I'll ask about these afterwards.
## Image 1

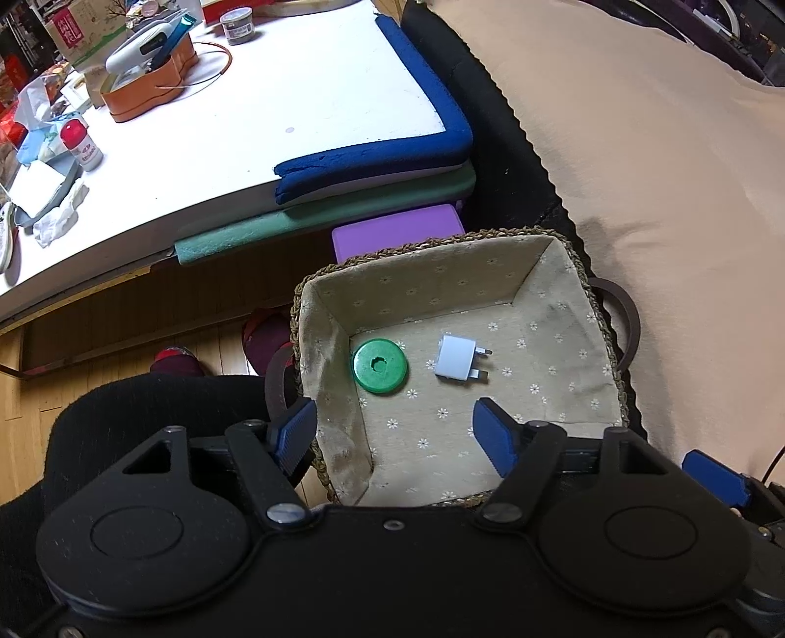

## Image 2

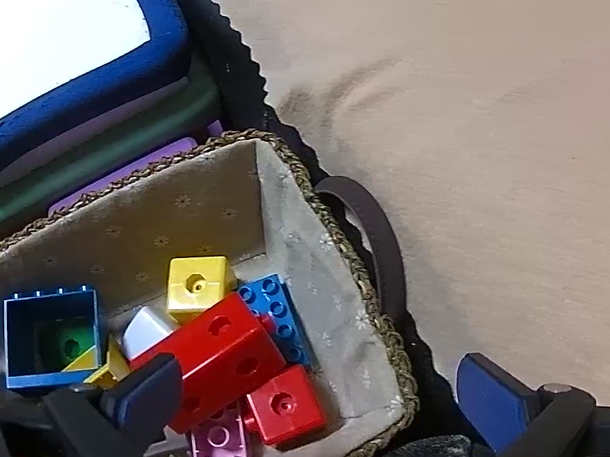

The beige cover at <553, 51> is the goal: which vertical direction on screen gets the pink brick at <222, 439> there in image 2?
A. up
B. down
A. up
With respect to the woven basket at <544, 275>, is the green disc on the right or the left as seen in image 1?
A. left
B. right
A. left
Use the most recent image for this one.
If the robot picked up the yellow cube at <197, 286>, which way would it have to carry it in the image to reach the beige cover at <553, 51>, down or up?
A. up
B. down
A. up
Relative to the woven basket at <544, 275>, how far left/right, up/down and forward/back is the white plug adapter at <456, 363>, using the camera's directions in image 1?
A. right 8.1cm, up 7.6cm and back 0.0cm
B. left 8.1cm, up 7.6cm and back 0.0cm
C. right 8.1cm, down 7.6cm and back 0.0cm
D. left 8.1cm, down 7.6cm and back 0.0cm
D. left 8.1cm, down 7.6cm and back 0.0cm
